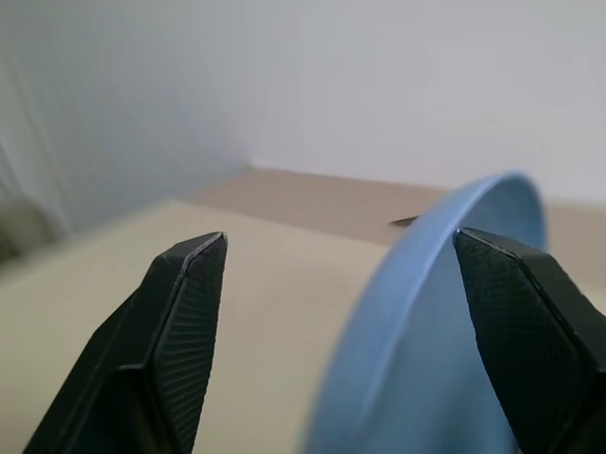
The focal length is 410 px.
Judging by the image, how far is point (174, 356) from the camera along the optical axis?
6.4cm

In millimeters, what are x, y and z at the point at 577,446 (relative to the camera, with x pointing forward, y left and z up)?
(61, -41, -33)

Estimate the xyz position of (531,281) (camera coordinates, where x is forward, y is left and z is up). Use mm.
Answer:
(70, -39, -9)

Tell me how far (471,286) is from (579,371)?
0.03m

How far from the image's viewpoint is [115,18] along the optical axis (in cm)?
83.6

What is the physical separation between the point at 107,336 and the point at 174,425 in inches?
0.68

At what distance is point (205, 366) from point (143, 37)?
2.984ft

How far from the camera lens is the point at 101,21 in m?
0.86

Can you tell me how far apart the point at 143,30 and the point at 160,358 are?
3.019 feet

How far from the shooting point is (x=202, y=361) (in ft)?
0.25

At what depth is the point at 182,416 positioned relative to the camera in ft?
0.22

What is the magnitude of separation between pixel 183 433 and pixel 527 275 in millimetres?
64

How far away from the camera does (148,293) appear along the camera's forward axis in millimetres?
67

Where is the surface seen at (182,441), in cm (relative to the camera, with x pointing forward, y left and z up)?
(6.6, 2.0, -3.5)

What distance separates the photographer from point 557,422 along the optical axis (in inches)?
2.47

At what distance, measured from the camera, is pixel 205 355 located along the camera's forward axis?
0.259ft

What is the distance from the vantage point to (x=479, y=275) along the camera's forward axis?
88 mm

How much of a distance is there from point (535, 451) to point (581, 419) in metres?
0.01
